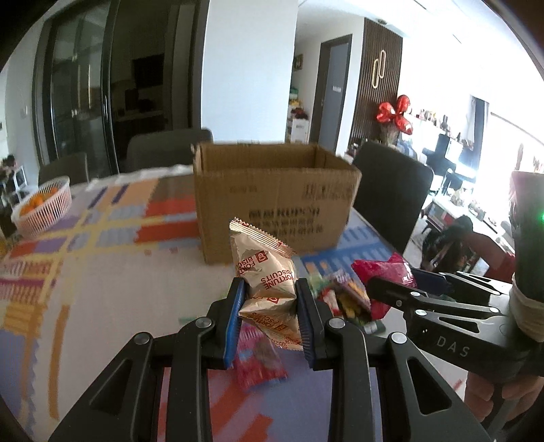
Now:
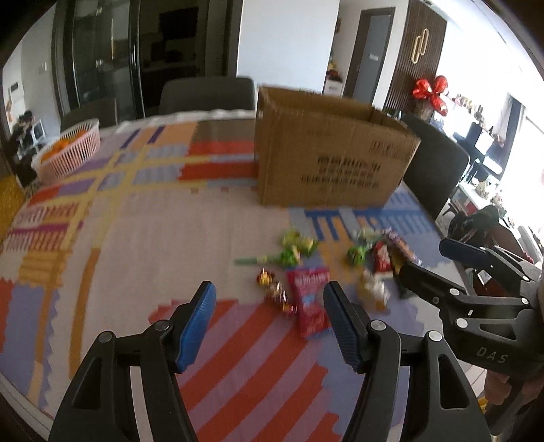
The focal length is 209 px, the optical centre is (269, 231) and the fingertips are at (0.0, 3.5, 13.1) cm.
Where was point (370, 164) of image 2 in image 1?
[307, 209]
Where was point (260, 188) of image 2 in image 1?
[202, 248]
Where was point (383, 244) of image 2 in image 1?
[330, 290]
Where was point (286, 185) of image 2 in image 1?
[224, 243]
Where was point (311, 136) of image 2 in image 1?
[236, 193]
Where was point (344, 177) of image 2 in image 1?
[282, 227]
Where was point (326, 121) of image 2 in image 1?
[248, 176]
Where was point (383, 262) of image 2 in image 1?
[331, 308]
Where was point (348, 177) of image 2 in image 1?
[286, 227]
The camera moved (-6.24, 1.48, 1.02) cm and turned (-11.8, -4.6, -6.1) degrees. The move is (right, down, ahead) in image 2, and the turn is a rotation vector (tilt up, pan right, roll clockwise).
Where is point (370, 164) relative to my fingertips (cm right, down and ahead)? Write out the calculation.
Match in image 1: (307, 209)
Lens distortion: too large to triangulate
Depth ≈ 26.5 cm
Right of the camera ≈ 14.5 cm
Down from the camera ≈ -9.7 cm
Offset = (right, down, depth) − fingertips = (14.5, -9.7, 26.5) − (0.0, 3.5, 13.1) = (14.5, -13.2, 13.4) cm
Would the fingertips close on that exact spot? no
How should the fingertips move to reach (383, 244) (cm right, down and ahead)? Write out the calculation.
Match in image 1: (330, 290)
Lens distortion: too large to triangulate
Depth ≈ 27.0 cm
Right of the camera ≈ 16.5 cm
Down from the camera ≈ 1.9 cm
Offset = (right, down, depth) − fingertips = (16.5, 1.9, 27.0) − (0.0, 3.5, 13.1) = (16.5, -1.6, 13.9) cm
Would the fingertips close on that exact spot? no
